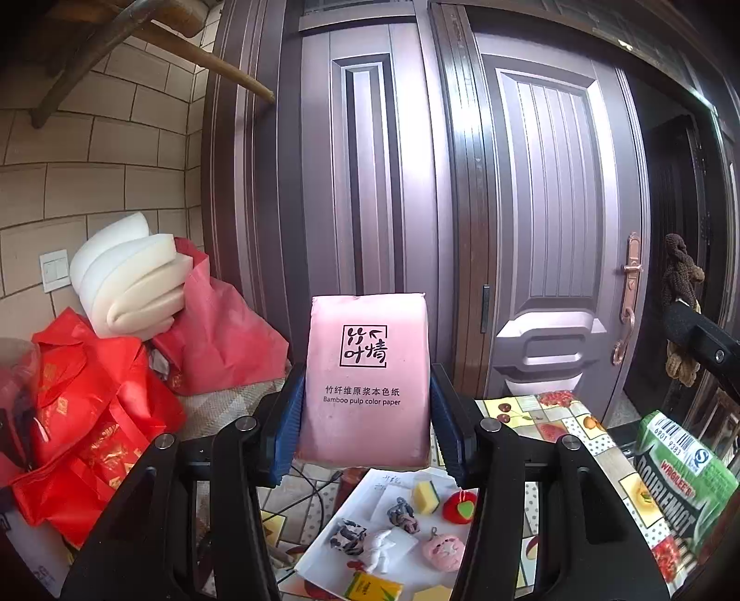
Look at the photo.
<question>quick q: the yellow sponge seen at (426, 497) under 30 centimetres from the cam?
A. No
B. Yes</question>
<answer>A</answer>
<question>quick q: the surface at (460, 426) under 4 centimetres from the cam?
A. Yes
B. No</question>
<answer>B</answer>
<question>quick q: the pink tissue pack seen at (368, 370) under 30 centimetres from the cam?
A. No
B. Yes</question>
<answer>B</answer>
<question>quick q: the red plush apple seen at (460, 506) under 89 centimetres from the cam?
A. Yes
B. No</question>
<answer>A</answer>
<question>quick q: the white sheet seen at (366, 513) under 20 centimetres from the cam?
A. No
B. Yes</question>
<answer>A</answer>
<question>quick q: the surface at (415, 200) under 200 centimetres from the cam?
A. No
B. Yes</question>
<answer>B</answer>
